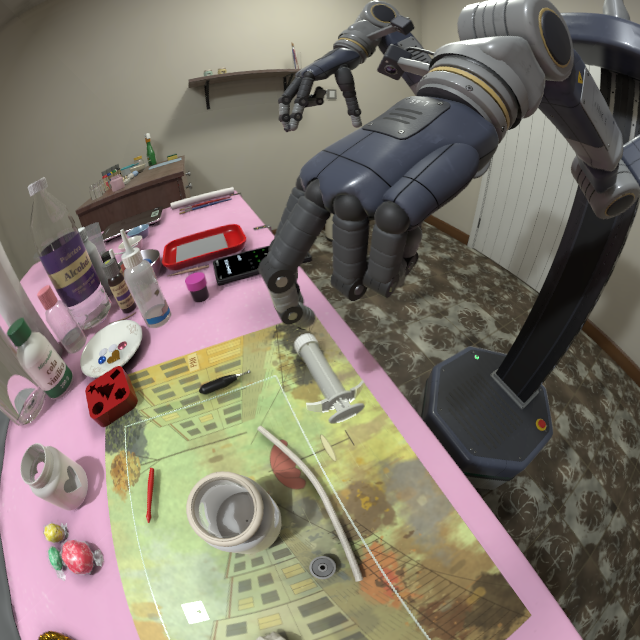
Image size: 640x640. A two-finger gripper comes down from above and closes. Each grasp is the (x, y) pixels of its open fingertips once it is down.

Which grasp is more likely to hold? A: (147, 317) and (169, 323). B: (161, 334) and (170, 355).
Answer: A

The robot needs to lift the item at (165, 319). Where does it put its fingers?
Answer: [[152, 332], [172, 306]]

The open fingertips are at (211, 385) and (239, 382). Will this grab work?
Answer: No

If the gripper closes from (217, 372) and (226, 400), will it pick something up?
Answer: Yes

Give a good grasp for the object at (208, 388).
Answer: [[221, 373], [228, 396]]

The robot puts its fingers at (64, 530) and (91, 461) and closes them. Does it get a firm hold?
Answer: No

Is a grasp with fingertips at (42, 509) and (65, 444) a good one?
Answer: Yes

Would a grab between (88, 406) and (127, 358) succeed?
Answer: No

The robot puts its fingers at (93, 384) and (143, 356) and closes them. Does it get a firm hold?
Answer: No

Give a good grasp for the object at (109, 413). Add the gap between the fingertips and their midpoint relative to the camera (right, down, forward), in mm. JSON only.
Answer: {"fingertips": [[88, 414], [139, 380]], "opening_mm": 84, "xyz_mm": [-246, 93, 259]}

